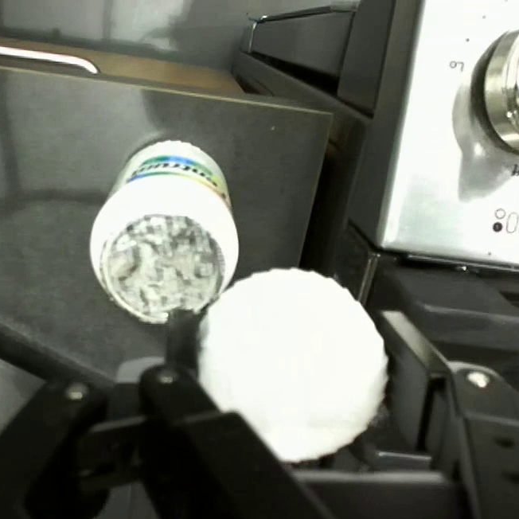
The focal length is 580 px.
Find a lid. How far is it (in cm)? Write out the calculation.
Location: (294, 368)
Opposite edges: (225, 291), (364, 430)
Size in pixels = √((364 - 225)² + (430 - 291)²) = 197 px
Actual size ≈ 5.4 cm
Depth = focal length · actual size / size in pixels = 580 · 5.4 / 197 = 15.9 cm
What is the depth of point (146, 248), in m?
0.20
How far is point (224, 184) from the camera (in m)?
0.26
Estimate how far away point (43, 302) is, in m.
0.32
